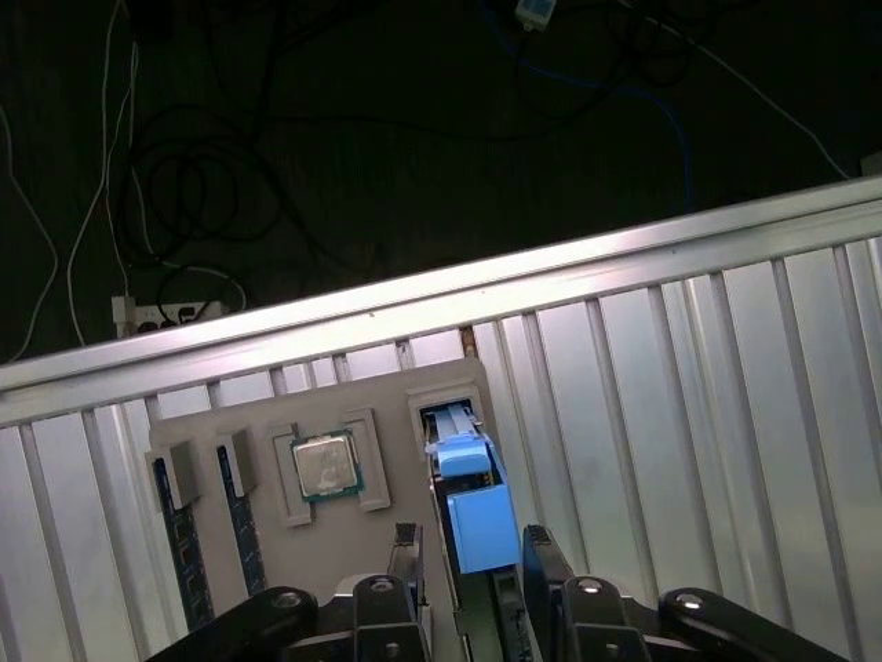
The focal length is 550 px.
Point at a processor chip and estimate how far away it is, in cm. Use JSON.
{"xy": [325, 465], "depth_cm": 31.6}
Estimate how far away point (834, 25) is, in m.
1.174
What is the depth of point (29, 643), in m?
0.335
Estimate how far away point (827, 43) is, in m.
1.175
